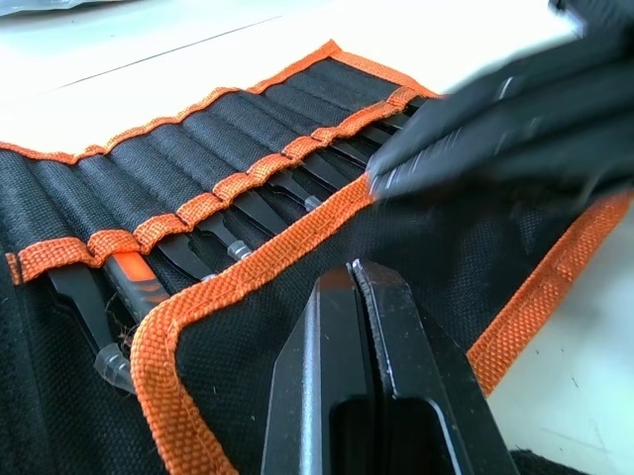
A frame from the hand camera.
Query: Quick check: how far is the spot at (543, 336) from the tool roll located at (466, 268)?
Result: 2.7 centimeters
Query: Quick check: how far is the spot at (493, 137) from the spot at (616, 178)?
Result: 2.8 centimeters
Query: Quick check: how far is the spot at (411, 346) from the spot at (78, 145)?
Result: 16.1 centimeters
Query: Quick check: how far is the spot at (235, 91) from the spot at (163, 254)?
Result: 10.5 centimeters
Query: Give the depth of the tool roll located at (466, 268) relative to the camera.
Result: 11.1 centimeters
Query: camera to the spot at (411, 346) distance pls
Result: 6.3 centimeters
